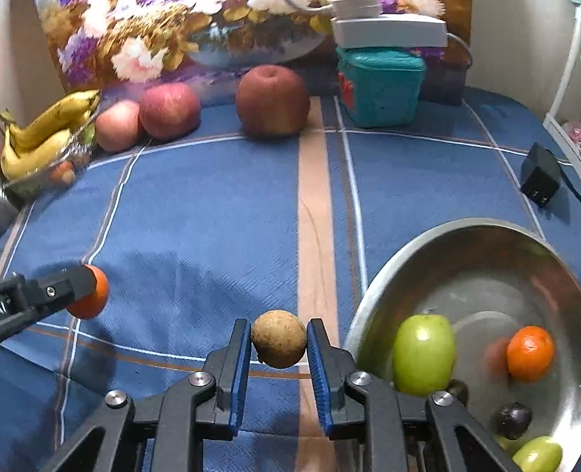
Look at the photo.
What's the depth of pixel <222, 151> in this frame? A rough figure will do. Don't use digits.
Two hundred seventy-four millimetres
Depth estimate for pixel <131, 287>, please. A rough figure will do. Don't use digits.
One hundred ninety-seven millimetres
What's the length of the vector from pixel <475, 319> to pixel <392, 117>? A rough figure will do. Don't use digits.
Two hundred nineteen millimetres
what is distance between pixel <222, 151> and pixel <189, 51>
A rough figure will do. Don't use digits.
One hundred sixty millimetres
Work out which of pixel <330, 228> and pixel <392, 117> is closer to the camera.
Pixel <330, 228>
Need to know if pixel <189, 51> is further from the camera than pixel <475, 319>.
Yes
